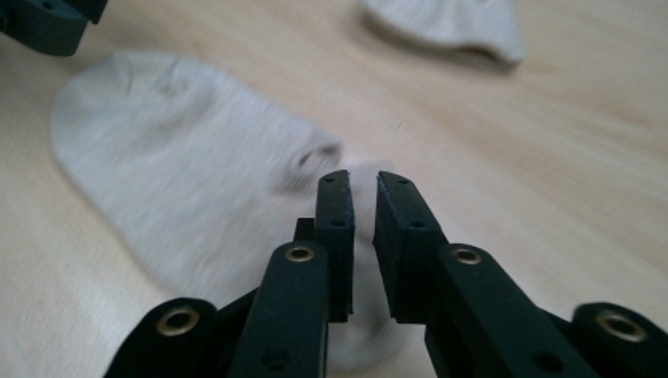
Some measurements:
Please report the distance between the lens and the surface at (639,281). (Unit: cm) 12.9 centimeters.
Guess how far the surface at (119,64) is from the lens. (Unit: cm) 17.5 centimeters.
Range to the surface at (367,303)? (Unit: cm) 10.1 centimeters.
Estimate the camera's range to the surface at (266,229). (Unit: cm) 12.4 centimeters.
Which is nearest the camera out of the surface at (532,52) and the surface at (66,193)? The surface at (66,193).
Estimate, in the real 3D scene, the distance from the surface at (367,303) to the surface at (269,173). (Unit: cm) 6.6 centimeters.
